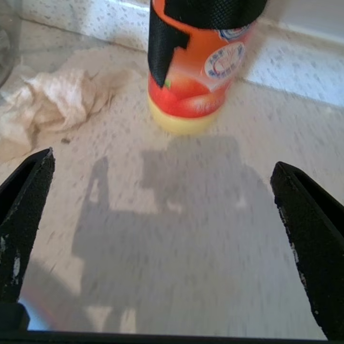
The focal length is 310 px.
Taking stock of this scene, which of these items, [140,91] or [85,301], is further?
[140,91]

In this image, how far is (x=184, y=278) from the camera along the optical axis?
0.190 m

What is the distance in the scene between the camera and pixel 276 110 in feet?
0.837

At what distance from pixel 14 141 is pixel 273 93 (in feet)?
0.677

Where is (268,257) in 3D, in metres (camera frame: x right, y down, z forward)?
(0.060, 0.054, 0.203)

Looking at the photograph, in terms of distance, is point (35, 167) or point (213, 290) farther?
point (213, 290)

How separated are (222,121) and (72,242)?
0.466 feet

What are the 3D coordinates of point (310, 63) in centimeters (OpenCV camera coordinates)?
(10.8, -8.6, 26.0)

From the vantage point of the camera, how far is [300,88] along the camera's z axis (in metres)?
0.269

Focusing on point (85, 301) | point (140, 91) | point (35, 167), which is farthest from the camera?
point (140, 91)

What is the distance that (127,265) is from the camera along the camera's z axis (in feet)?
0.618

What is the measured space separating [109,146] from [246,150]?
3.93 inches

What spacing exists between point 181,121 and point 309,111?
0.364 feet

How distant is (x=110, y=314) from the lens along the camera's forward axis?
17.5 centimetres

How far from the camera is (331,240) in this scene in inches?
3.73

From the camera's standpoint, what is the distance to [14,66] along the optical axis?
0.769 feet

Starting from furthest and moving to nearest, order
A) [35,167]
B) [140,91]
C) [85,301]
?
[140,91] → [85,301] → [35,167]

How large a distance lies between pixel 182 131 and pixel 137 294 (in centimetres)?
11.5

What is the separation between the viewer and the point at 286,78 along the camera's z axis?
0.264 meters

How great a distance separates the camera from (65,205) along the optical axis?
0.653 ft

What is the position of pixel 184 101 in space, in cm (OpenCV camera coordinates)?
(0.7, -4.4, 19.5)

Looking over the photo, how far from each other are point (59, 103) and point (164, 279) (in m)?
0.144

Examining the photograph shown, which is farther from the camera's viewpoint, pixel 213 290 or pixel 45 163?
pixel 213 290
